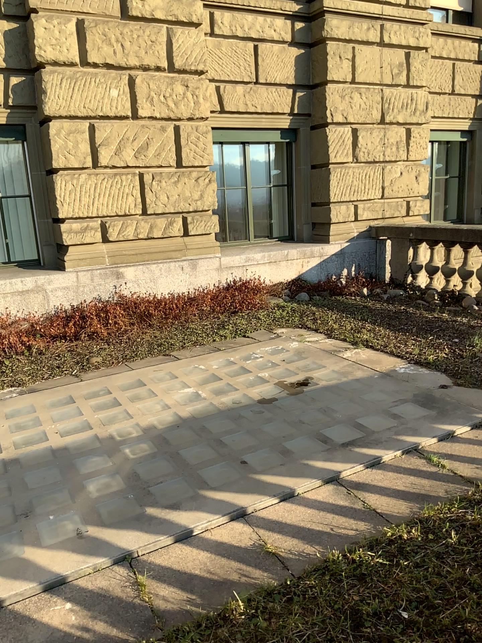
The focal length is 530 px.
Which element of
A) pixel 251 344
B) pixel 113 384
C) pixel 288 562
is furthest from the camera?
pixel 251 344

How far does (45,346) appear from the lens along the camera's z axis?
4746 mm

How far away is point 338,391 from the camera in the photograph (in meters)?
3.38

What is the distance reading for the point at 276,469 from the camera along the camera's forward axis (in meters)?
2.56

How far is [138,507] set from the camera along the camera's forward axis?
2307 millimetres

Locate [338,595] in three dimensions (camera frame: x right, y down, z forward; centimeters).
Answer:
(33, 94, 178)

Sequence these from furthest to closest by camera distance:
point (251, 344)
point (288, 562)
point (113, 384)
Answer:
point (251, 344)
point (113, 384)
point (288, 562)

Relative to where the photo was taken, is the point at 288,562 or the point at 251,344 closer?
the point at 288,562

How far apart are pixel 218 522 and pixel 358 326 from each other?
116 inches

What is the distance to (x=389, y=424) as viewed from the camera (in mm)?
2926

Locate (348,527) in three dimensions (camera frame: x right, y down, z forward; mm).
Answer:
(436, 851, 2127)

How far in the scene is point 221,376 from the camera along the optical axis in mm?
3801

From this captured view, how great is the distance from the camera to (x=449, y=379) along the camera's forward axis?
351cm

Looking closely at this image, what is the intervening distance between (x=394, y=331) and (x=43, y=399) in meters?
2.88

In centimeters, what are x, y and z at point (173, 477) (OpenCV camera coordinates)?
(-32, 77, 253)

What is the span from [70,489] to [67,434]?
0.64m

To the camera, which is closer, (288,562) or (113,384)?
(288,562)

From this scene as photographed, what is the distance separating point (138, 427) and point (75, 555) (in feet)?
3.61

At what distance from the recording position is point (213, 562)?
1987mm

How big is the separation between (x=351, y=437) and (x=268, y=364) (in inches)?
49.7

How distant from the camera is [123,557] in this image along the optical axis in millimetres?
2016

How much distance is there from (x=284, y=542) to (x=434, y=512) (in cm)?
63
